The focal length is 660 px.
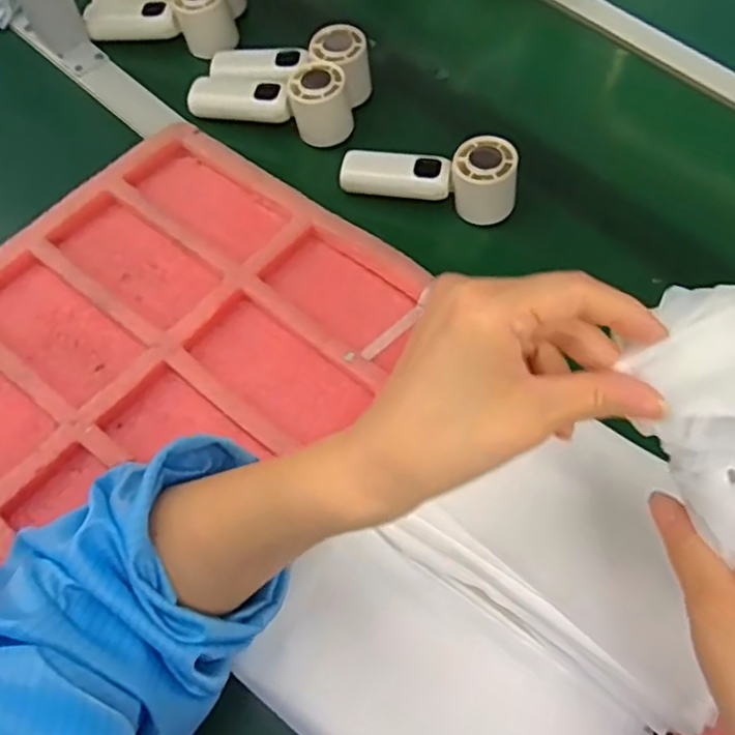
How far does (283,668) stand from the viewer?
1.325 feet

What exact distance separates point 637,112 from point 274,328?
1.92m

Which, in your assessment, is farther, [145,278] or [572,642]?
[145,278]

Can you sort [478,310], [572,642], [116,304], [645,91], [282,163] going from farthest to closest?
1. [645,91]
2. [282,163]
3. [116,304]
4. [572,642]
5. [478,310]

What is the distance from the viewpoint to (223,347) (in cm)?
50.7

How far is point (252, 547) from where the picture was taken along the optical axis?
12.15 inches

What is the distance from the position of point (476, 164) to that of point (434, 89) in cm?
48.3

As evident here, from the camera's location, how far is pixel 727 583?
10.78 inches

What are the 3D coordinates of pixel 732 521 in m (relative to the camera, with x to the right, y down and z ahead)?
(0.155, 0.065, 0.279)

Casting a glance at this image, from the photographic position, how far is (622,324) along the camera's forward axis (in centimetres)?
26.0

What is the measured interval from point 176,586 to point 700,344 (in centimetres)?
27.1

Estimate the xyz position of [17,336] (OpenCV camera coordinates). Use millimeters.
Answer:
(-276, -24, 517)

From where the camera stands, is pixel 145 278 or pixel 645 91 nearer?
pixel 145 278

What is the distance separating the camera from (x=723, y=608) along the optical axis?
27.3 centimetres

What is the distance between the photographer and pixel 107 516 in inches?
13.01

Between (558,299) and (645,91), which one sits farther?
(645,91)

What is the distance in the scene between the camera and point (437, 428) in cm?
24.9

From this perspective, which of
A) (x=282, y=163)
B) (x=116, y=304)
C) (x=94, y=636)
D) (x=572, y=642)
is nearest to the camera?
(x=94, y=636)

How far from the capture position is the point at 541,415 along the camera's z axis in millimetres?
255

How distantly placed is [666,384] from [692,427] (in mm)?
25

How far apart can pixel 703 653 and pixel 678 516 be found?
0.06 m

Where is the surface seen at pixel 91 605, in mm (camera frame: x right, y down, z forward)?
(-135, 116, 321)

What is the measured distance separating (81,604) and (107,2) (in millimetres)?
622
